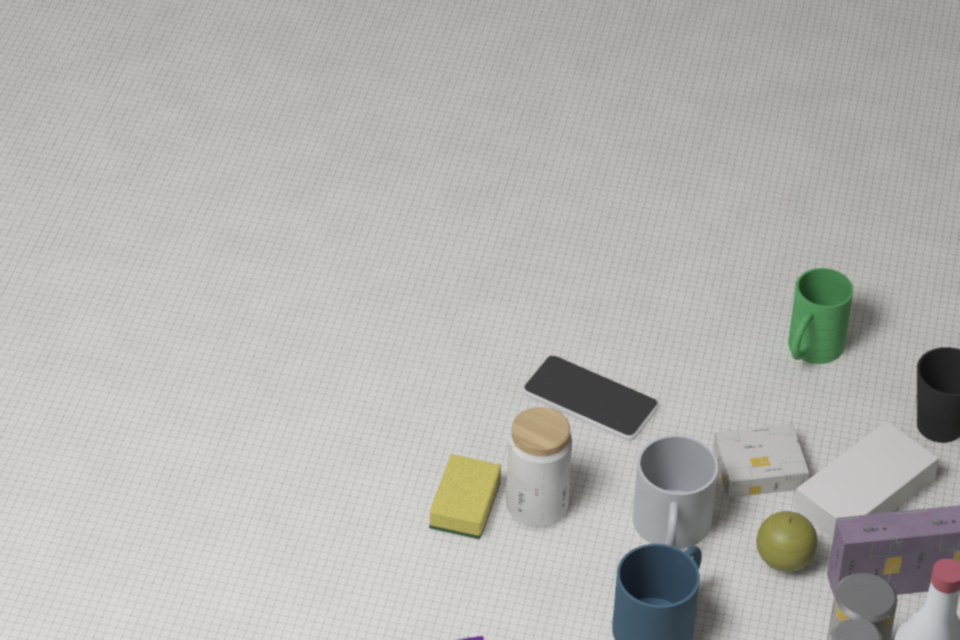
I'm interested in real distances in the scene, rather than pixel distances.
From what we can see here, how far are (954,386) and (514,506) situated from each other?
0.54 meters

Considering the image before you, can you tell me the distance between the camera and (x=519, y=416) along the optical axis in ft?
10.22

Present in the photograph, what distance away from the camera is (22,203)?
3.54m

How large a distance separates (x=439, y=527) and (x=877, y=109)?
927mm

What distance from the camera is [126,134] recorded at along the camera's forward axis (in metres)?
3.63

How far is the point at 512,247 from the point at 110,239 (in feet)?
1.62

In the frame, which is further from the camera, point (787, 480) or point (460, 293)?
point (460, 293)

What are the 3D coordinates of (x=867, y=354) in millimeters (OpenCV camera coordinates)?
(461, 41, 3380)

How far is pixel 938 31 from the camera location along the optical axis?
381.8 cm

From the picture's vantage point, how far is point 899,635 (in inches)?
111.31

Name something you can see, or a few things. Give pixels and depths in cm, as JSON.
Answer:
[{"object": "mug", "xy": [656, 593], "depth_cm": 309.5}, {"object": "jar", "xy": [539, 466], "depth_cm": 309.9}]

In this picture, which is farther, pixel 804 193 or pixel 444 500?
pixel 804 193

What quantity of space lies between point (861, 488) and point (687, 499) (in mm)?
216

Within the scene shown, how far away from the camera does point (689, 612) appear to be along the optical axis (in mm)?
3009

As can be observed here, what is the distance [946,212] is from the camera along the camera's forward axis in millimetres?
3562

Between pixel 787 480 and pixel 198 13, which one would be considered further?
pixel 198 13

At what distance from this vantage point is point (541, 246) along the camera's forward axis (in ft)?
11.49

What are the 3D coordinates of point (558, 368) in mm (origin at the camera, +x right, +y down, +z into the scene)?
(92, 57, 3341)
